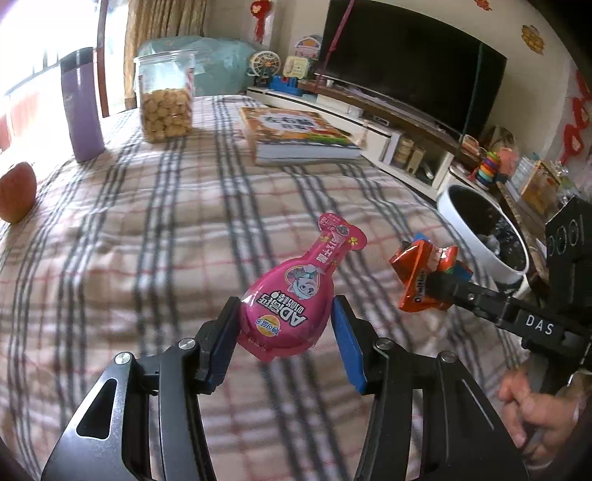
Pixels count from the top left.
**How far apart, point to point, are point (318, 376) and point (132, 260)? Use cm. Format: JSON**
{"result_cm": 15.9}

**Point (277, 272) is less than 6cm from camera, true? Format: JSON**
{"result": false}

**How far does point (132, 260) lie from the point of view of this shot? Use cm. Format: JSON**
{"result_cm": 15.0}

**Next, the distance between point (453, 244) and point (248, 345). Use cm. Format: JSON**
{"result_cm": 23.8}

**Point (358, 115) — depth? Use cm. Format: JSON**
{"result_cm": 124.8}

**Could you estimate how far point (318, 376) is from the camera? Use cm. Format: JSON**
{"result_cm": 12.5}

